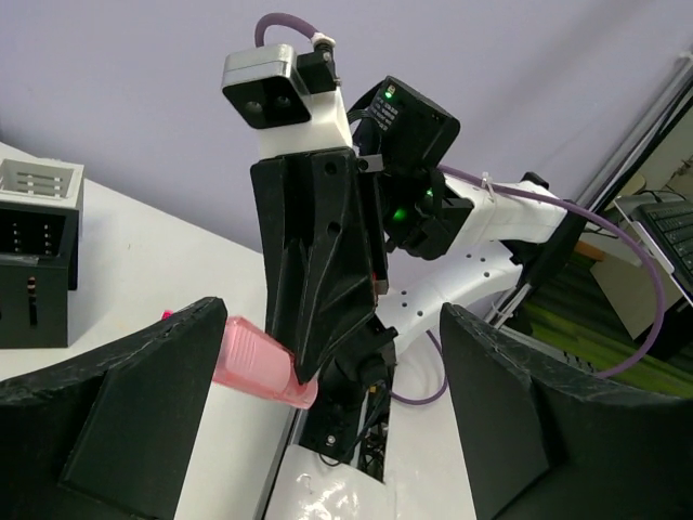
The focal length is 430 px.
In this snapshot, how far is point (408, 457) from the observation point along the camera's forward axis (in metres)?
0.57

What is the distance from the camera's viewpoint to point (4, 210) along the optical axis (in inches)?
18.37

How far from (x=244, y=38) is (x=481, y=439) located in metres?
0.69

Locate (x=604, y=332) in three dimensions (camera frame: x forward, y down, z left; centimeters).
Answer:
(288.9, 46.6, -177.0)

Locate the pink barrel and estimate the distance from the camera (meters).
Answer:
(255,363), 0.173 meters

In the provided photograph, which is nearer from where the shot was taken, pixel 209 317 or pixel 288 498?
pixel 209 317

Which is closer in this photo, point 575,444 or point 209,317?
point 575,444

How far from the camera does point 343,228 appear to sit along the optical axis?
0.23m

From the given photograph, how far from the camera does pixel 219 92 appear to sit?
2.266 ft

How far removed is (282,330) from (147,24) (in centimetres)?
65.7

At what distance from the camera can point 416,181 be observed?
0.34 m

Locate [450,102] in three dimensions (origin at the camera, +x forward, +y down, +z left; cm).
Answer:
(63.6, -24.3, -15.7)

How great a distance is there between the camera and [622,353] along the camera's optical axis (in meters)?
2.74

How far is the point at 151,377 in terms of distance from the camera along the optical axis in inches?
3.82

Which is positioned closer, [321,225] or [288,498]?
[321,225]

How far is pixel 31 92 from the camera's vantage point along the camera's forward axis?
29.40 inches

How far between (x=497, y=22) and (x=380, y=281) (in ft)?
1.60

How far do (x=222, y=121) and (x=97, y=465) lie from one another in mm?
714
